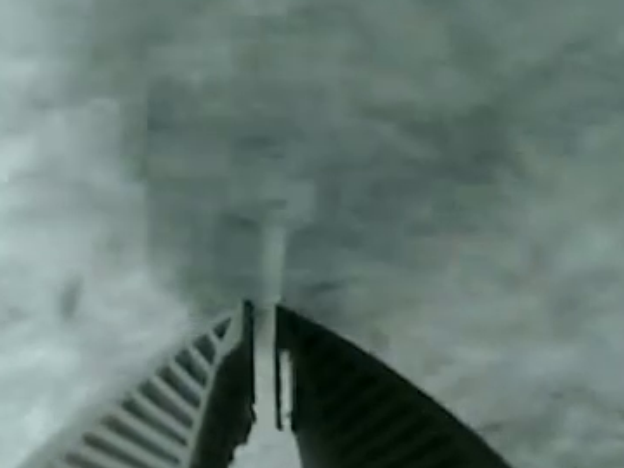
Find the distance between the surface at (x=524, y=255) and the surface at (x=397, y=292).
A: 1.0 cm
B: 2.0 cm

B

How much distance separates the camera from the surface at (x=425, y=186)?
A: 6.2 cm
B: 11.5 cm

B

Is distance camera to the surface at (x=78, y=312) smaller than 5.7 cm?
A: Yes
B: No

B

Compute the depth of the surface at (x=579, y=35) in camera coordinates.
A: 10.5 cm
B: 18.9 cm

A

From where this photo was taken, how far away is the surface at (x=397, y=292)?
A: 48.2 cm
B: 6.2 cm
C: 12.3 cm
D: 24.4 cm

C

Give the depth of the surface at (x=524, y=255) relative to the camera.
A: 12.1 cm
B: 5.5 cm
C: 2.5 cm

A

